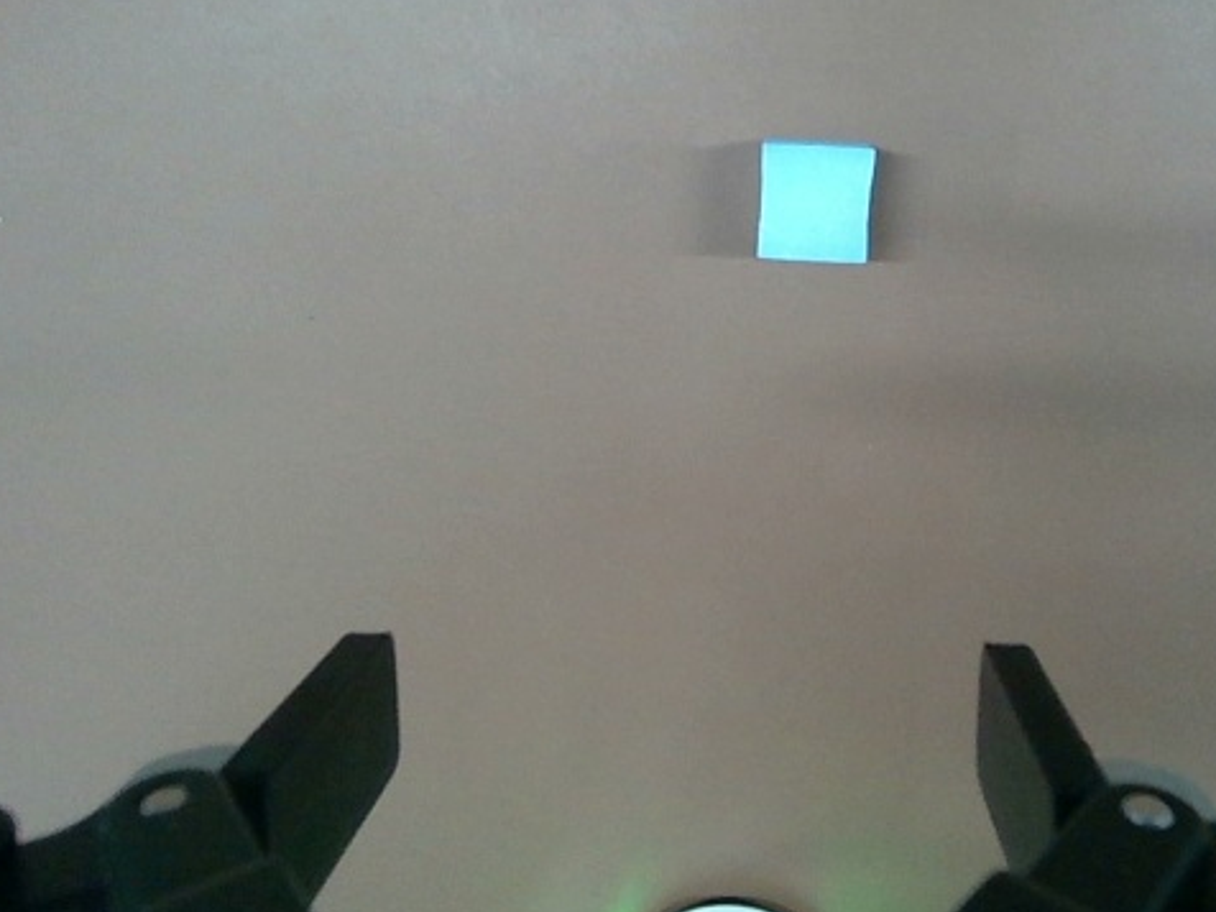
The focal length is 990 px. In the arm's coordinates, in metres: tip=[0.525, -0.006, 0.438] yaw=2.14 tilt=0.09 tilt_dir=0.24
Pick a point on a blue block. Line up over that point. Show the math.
Blue block: pixel (813, 185)
Where the gripper would land: (757, 297)
Gap right in the image ≈ 0.033 m
Gap up in the image ≈ 0.070 m
Image right, in the arm's axes = (cos(yaw), sin(yaw)) = (cos(2.14), sin(2.14)) = (-0.539, 0.842)
Image up, in the arm's axes = (-sin(yaw), cos(yaw)) = (-0.842, -0.539)
Move = gap right × image right + gap up × image up = 0.033 × (-0.539, 0.842) + 0.070 × (-0.842, -0.539) = (-0.077, -0.010) m
Target = tip + move = (0.525, -0.006) + (-0.077, -0.010) = (0.448, -0.016) m
Distance to move = √((-0.077)² + (-0.010)²) = 0.078 m
Lined up to begin with (within 0.02 m)? 0.078 ≥ 0.02, so no
